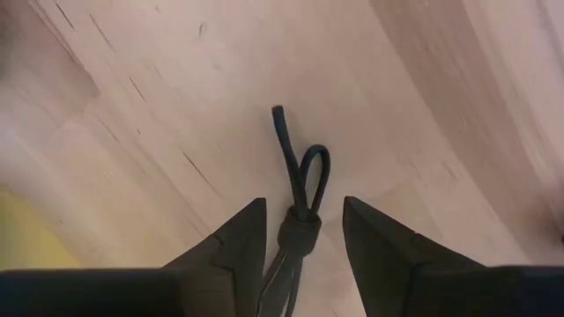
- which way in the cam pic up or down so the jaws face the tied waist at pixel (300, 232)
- Down.
